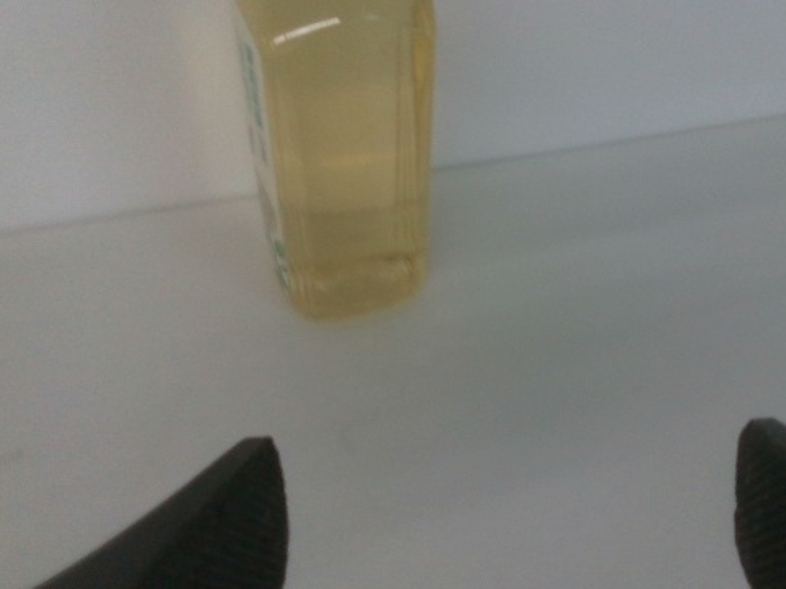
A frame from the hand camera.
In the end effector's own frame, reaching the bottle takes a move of 5.6 cm to the left, 5.8 cm up and 16.4 cm forward.
